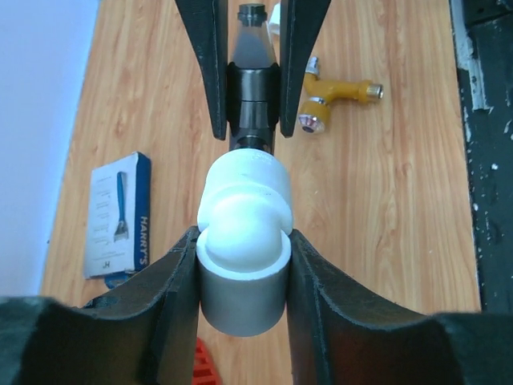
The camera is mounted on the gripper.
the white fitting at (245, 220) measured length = 7 centimetres
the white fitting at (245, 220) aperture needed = 3 centimetres
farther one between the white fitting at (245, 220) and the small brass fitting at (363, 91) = the small brass fitting
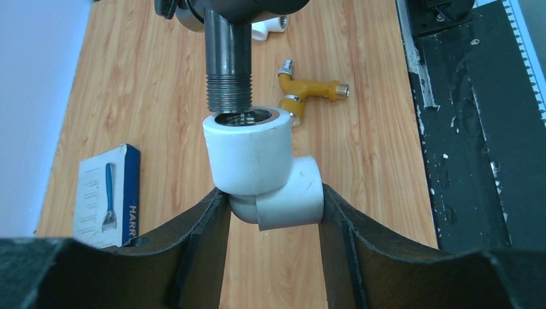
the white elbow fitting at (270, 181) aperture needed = 5 centimetres
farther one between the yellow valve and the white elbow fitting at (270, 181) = the yellow valve
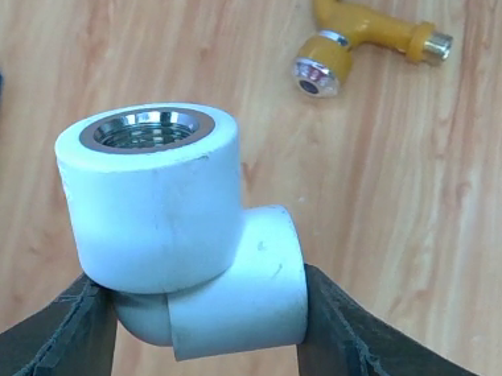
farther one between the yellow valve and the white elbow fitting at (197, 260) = the yellow valve
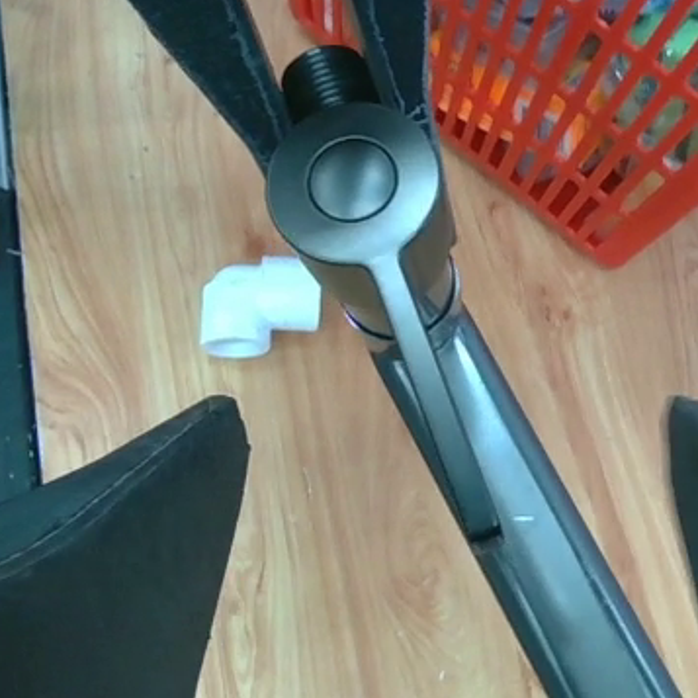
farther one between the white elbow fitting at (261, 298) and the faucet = the white elbow fitting
